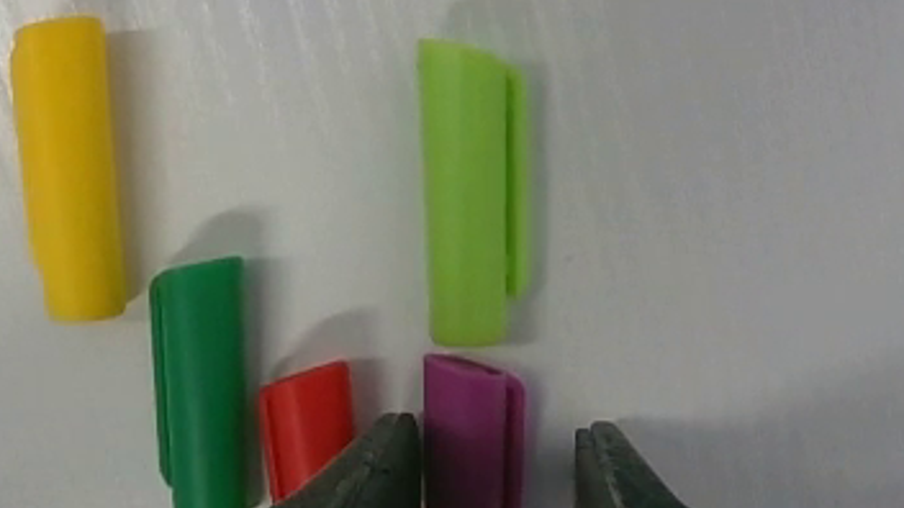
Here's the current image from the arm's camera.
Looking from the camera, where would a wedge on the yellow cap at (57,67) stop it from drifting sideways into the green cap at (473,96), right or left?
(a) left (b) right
(b) right

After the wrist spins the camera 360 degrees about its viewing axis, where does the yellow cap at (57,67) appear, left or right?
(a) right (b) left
(b) left

